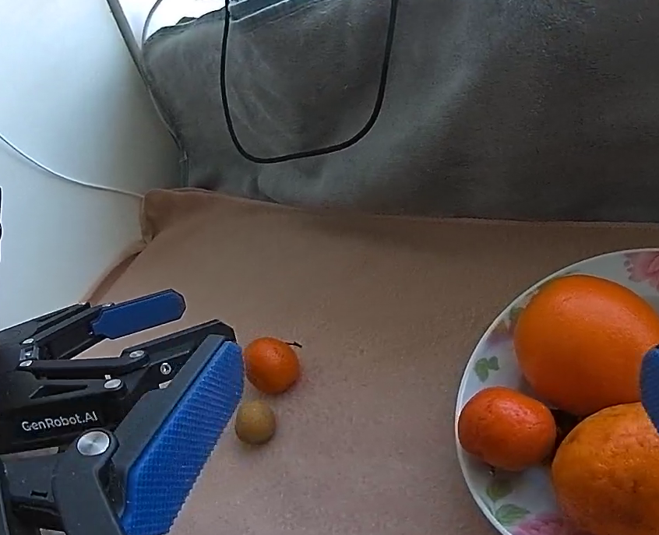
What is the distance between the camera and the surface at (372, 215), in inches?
15.3

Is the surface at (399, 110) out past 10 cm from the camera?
Yes.

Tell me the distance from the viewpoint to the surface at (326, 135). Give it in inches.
14.1

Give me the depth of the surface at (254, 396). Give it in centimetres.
31.5

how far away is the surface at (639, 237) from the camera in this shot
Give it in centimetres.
25.1

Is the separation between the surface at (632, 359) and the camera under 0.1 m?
No.

